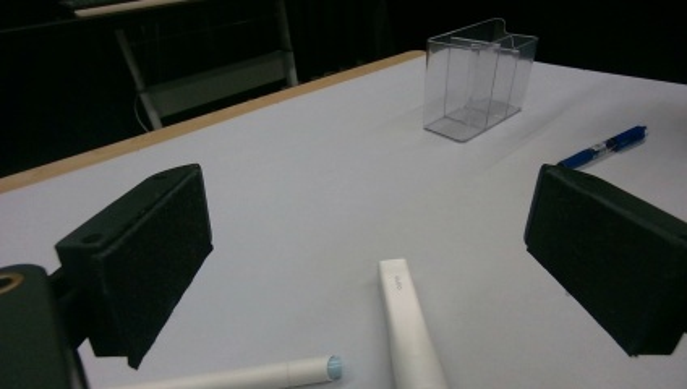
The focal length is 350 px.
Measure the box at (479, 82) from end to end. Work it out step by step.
Real size ≈ 13.7 cm
Edge pixels: (477, 133), (483, 21)
Apparent size = √((483 − 477)² + (133 − 21)²) = 112 px
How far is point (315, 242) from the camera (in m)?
0.282
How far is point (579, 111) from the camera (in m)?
0.444
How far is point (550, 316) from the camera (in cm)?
21.2
